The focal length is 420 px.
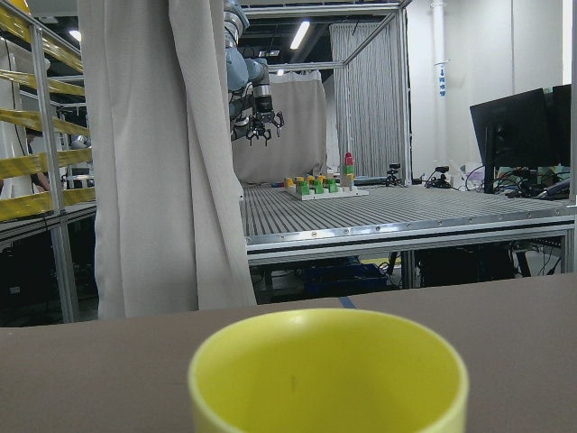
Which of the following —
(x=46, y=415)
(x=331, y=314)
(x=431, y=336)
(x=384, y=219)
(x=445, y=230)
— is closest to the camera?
(x=431, y=336)

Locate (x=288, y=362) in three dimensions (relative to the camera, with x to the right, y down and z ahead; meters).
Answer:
(0.000, 0.053, 0.154)

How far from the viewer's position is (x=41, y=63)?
78.32 inches

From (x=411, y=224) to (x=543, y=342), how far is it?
0.76m

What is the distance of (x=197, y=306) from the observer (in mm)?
954

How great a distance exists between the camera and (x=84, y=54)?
88.8cm

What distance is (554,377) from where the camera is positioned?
24.8cm

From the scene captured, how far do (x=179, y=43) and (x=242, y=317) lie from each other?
68.9 centimetres

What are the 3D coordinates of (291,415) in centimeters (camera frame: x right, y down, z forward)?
(0.1, 7.2, 15.4)

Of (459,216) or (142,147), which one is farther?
(459,216)

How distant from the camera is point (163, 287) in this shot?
0.92 meters

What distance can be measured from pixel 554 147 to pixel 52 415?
1.87 metres

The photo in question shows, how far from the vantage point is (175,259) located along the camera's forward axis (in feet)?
3.04

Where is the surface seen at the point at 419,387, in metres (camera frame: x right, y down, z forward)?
(0.042, 0.054, 0.134)

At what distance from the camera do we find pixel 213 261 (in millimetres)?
914

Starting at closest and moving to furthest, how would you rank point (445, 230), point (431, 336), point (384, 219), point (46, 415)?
point (431, 336), point (46, 415), point (445, 230), point (384, 219)

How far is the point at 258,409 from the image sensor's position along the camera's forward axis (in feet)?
0.48

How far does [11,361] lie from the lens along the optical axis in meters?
0.32

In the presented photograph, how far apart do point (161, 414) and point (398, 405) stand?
0.16 meters

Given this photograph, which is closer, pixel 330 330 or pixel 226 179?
pixel 330 330

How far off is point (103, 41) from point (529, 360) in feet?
3.06

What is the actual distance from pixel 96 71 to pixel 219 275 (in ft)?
1.66
